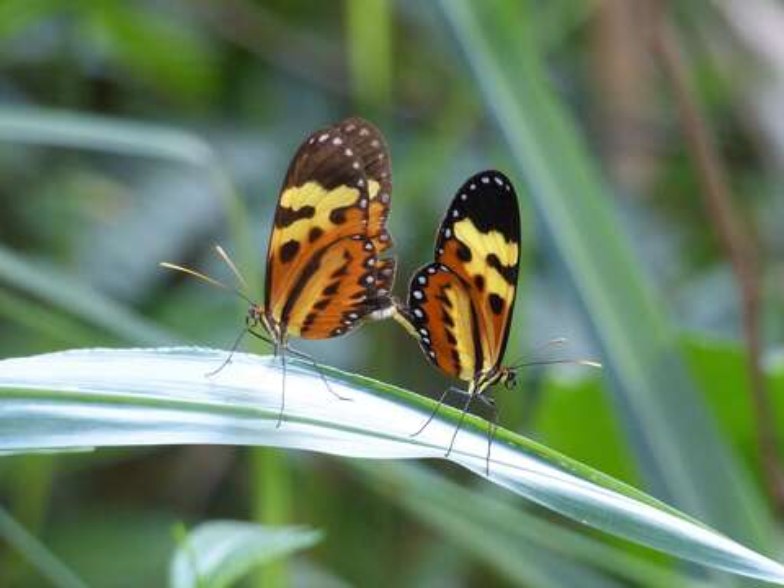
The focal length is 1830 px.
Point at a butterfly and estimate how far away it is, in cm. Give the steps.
Pixel: (324, 242)
Edges: (278, 425), (363, 121)
Size in the image = sqrt((363 - 278)**2 + (425 - 121)**2) = 316 px
Actual size ~ 5.3 cm
Depth = focal length * actual size / size in the image = 1830 * 5.3 / 316 = 30.7 cm
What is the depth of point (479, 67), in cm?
36.2
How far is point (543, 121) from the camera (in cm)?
36.5
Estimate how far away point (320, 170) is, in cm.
30.1
